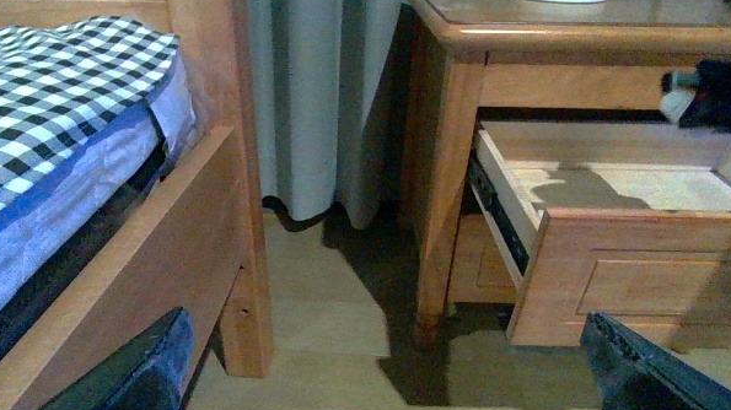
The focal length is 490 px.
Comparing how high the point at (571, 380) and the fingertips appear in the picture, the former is lower.
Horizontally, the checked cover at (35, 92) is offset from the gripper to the left.
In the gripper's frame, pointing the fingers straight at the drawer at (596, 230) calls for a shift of 152 mm to the right and 87 mm down.
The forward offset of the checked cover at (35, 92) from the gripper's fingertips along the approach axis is 227 mm.
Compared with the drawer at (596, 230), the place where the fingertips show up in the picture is lower.
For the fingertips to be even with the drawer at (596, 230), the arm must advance 187 mm.
